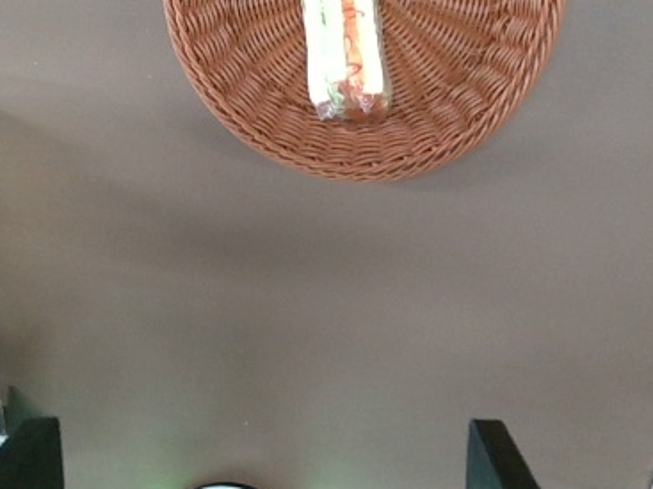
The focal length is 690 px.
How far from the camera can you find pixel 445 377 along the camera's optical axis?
2.171ft

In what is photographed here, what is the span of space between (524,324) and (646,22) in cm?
27.5

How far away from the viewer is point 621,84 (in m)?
0.54

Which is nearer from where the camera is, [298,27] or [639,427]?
[298,27]

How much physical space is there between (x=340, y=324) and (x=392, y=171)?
0.18 meters

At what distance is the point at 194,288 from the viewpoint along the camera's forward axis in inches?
26.02

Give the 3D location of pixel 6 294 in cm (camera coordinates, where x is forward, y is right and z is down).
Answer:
(69.1, -32.1, 4.9)

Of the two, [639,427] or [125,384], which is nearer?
[639,427]

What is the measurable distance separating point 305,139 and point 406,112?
85 millimetres

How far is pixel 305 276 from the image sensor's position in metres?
0.64

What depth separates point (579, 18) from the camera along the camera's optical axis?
52.6cm

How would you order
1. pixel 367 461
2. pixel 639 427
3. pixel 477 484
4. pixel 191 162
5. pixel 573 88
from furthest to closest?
pixel 367 461 > pixel 639 427 > pixel 191 162 > pixel 573 88 > pixel 477 484

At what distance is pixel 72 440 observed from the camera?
0.75 metres

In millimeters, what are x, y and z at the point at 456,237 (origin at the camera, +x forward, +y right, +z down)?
(607, 114, -7)

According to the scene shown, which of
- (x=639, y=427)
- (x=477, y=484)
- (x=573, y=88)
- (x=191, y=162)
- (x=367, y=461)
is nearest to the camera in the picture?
(x=477, y=484)

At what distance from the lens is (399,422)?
68.8cm

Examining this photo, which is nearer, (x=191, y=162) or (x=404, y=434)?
(x=191, y=162)

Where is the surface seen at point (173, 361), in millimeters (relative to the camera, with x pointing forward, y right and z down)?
(695, -153, 117)

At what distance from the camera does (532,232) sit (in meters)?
0.60

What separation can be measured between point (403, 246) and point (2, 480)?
0.51 m

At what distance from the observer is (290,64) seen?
55.7cm

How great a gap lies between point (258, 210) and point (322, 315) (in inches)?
4.61

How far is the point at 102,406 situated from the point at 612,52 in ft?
1.94
